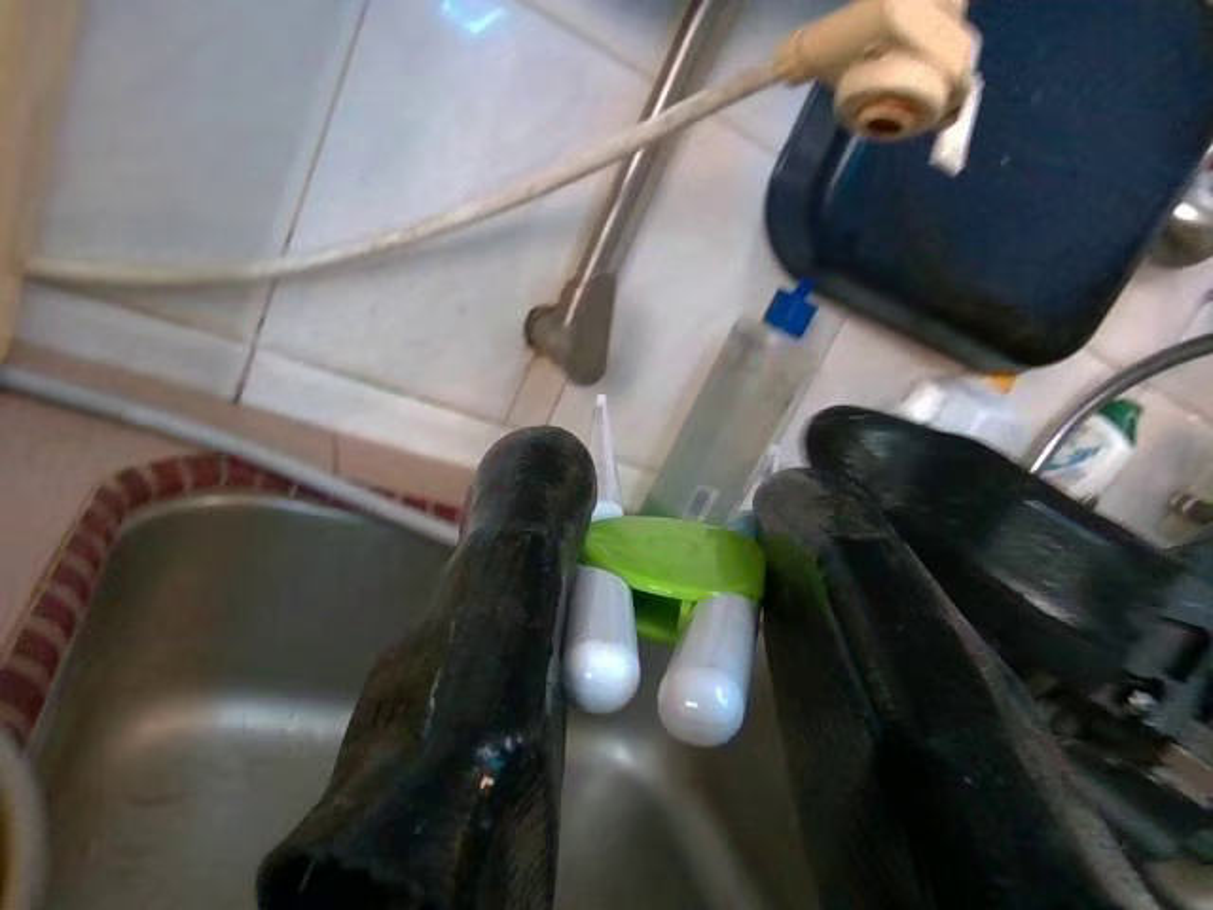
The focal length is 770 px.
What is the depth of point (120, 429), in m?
0.372
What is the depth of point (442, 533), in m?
0.441
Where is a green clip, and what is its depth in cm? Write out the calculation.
Location: (668, 556)
Edges: (615, 575), (762, 588)
Size in the image = sqrt((762 - 615)^2 + (588 - 575)^2) = 148 px
True size ≈ 1.8 cm
Distance from the camera = focal length * true size / size in the image = 770 * 1.8 / 148 = 9.4 cm
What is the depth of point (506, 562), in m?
0.077
